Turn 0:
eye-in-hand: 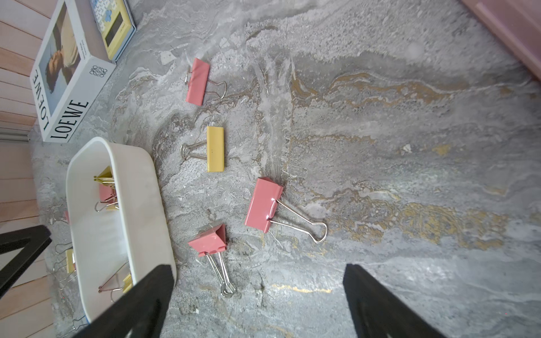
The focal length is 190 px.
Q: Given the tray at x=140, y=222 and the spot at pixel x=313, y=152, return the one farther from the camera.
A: The tray at x=140, y=222 is more distant.
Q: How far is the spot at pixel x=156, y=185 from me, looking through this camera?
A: Around 0.295 m.
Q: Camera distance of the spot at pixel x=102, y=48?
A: The depth is 0.353 m.
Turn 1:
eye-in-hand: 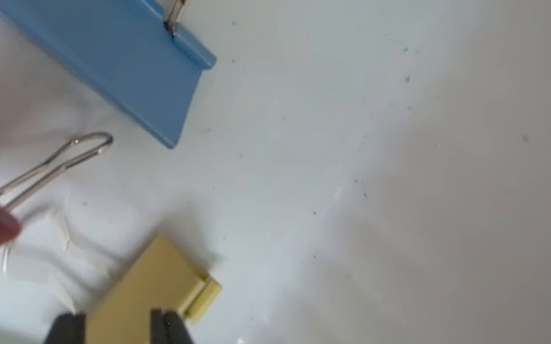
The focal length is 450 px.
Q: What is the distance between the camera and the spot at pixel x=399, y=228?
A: It's about 0.155 m away.
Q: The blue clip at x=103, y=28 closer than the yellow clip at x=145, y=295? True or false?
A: True
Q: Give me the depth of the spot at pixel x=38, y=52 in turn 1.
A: 0.097 m from the camera.
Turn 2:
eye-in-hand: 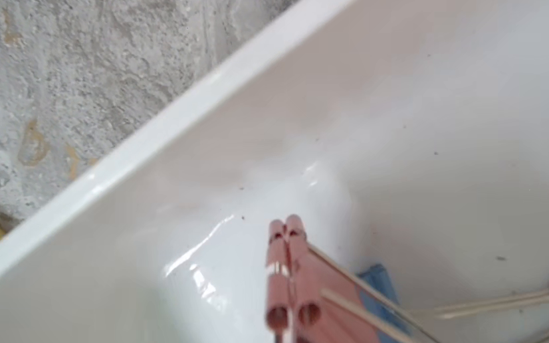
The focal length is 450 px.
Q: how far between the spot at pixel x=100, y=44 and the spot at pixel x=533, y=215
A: Around 0.145 m, point to point.
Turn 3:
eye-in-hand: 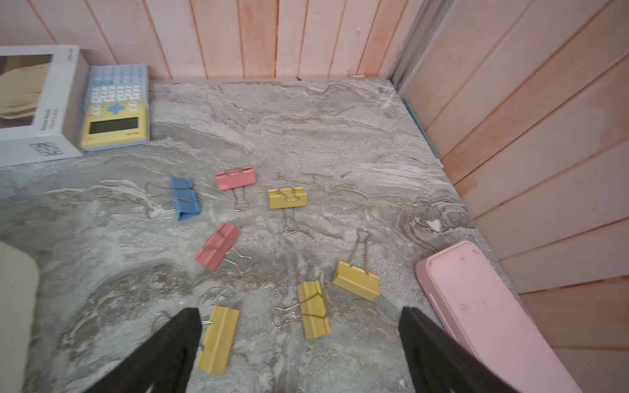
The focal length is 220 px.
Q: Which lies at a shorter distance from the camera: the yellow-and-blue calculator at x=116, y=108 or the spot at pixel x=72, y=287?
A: The spot at pixel x=72, y=287 is in front.
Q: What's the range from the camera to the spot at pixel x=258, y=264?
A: Somewhere near 0.264 m.
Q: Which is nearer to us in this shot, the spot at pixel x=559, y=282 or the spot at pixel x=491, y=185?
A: It's the spot at pixel x=559, y=282.
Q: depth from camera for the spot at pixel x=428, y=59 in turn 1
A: 0.153 m from the camera.
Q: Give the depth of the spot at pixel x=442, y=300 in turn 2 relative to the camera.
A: That's 0.126 m.
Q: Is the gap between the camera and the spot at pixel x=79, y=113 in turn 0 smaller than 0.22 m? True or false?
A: False
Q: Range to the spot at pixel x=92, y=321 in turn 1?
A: 0.134 m or so.
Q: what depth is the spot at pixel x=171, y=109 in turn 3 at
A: Roughly 0.360 m from the viewpoint.
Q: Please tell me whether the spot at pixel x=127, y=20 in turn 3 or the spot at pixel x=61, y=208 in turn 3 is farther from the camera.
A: The spot at pixel x=127, y=20 in turn 3 is the more distant one.
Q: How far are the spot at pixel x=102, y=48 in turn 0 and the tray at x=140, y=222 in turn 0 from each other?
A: Close to 0.323 m.
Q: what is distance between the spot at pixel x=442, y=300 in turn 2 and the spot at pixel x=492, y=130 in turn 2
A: Somewhere around 0.046 m.
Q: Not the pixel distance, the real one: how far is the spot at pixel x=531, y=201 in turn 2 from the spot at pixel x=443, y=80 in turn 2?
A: My estimate is 0.038 m.
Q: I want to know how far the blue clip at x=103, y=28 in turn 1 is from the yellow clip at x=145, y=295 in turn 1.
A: About 0.076 m, straight-line.
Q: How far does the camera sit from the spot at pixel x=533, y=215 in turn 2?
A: I'd say 0.118 m.
